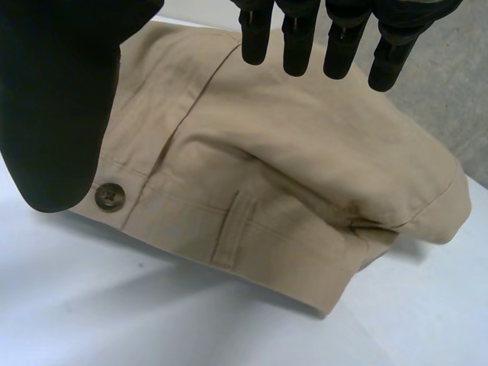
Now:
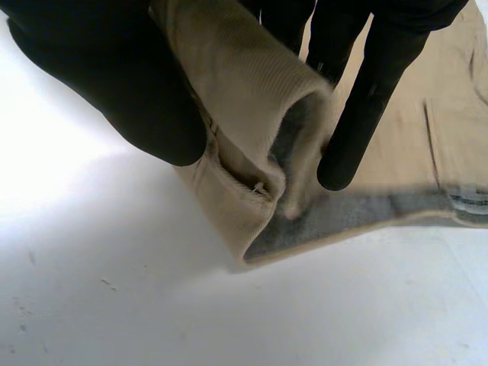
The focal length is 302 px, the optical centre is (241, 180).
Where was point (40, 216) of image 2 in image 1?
out of view
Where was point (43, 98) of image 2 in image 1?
out of view
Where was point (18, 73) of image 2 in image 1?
out of view
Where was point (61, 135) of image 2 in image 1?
out of view
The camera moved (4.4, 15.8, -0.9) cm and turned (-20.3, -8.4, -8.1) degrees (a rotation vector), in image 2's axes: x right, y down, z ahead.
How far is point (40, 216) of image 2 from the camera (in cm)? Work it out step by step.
Match in image 1: out of view, so can't triangulate
Depth by eye: about 15.8 cm
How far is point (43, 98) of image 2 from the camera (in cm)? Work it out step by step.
Match in image 1: out of view, so can't triangulate
Depth by eye: about 17.6 cm
